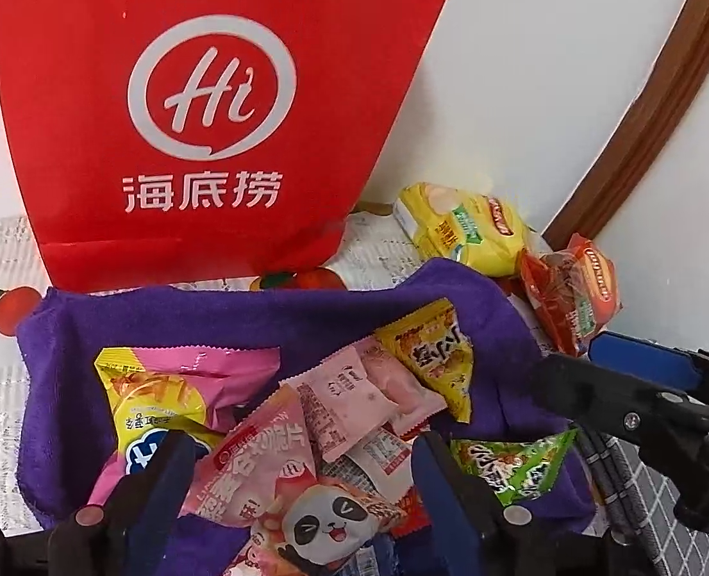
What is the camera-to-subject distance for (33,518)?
129 millimetres

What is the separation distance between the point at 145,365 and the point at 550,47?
18.96 inches

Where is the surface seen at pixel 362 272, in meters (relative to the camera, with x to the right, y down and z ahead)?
(0.007, -0.014, 0.350)

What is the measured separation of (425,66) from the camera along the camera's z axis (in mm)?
327

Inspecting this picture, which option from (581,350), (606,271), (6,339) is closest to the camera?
(6,339)

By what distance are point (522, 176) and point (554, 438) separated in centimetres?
40.0

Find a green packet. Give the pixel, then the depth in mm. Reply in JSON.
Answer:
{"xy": [515, 461], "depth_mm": 206}

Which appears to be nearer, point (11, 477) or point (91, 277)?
point (11, 477)

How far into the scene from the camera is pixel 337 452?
0.608 ft

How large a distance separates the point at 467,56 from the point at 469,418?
327mm

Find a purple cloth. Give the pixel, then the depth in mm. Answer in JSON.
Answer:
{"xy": [54, 391], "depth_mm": 155}

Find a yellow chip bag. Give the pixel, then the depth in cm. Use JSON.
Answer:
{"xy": [464, 230], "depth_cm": 35.8}

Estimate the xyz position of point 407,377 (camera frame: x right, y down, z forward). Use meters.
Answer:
(0.035, 0.057, 0.249)

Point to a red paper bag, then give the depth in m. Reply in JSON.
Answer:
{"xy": [208, 83], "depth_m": 0.164}

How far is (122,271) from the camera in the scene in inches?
9.33

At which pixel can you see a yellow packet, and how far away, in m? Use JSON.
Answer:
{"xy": [435, 359], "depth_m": 0.252}

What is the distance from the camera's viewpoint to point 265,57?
0.540 ft

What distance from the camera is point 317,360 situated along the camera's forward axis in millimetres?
261

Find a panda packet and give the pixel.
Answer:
(329, 525)

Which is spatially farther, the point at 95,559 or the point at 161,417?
the point at 161,417

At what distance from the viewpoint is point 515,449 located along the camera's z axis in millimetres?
215

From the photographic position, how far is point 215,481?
0.138 m

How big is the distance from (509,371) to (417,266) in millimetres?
138
